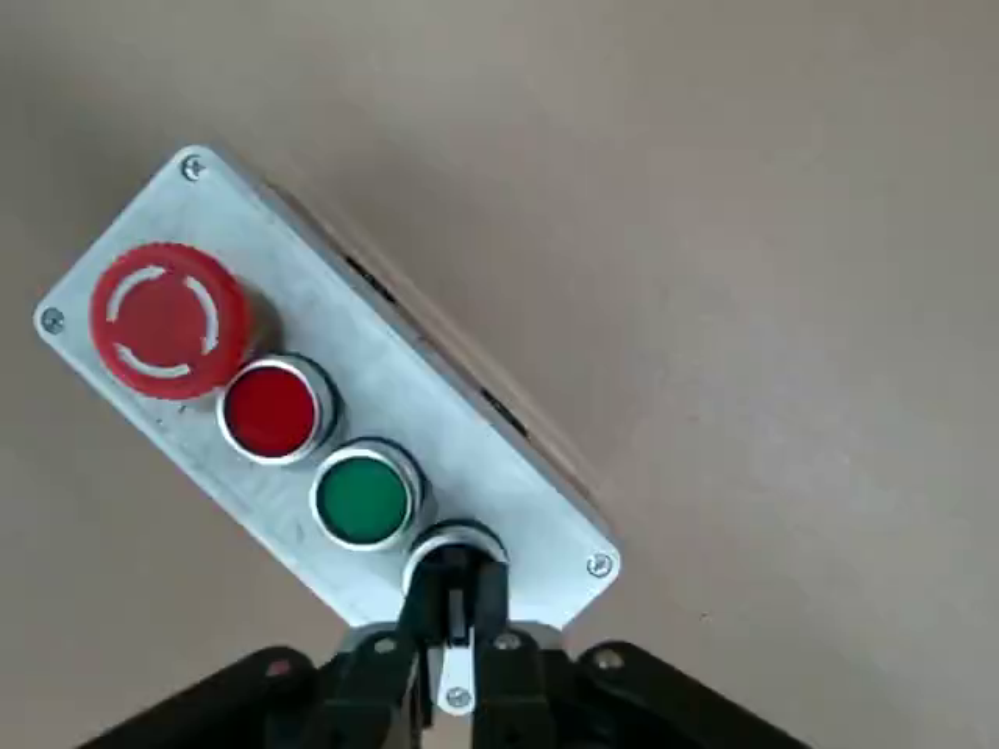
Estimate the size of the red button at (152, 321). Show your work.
Actual size ≈ 3.8 cm
Edge pixels: (91, 321), (250, 321)
Size in the image = 250 - 91 = 159 px
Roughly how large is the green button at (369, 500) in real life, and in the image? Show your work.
Actual size ≈ 2.4 cm
Edge pixels: (317, 500), (408, 500)
Size in the image = 408 - 317 = 91 px
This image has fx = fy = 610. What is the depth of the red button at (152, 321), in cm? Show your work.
Distance = focal length × actual size / size in the image = 610 × 3.8 / 159 = 14.6 cm
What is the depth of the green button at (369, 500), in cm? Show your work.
Distance = focal length × actual size / size in the image = 610 × 2.4 / 91 = 16.1 cm
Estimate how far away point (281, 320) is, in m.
0.162
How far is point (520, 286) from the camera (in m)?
0.226
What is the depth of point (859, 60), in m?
0.211
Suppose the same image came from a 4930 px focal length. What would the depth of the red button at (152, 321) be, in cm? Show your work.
Distance = focal length × actual size / size in the image = 4930 × 3.8 / 159 = 117.8 cm
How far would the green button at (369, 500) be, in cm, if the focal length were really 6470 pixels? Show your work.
Distance = focal length × actual size / size in the image = 6470 × 2.4 / 91 = 170.6 cm
